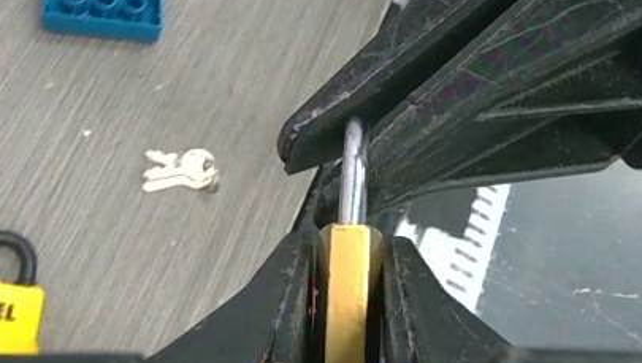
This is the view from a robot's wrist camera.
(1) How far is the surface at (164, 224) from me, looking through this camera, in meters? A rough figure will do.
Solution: Around 0.39 m
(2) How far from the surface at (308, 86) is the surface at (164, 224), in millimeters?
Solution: Around 129 mm
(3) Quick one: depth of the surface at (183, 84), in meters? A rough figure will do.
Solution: Around 0.41 m
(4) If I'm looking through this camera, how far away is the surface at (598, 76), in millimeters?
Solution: Around 144 mm
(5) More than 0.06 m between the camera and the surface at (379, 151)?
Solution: Yes
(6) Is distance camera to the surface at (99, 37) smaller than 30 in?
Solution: Yes
